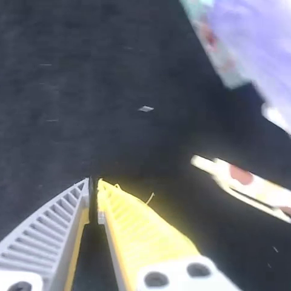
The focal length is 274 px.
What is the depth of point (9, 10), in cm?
14.5
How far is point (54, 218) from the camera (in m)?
0.104
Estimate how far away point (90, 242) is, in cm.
13.2
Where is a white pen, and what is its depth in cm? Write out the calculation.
Location: (262, 190)
Edges: (252, 205), (263, 179)
Span in pixels = sqrt((263 - 252)^2 + (205 - 179)^2) = 28 px
Physical span: about 1.6 cm
Distance = focal length * physical span / span in pixels = 274 * 1.6 / 28 = 15.7 cm
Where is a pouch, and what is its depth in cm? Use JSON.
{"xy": [281, 60], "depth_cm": 15.4}
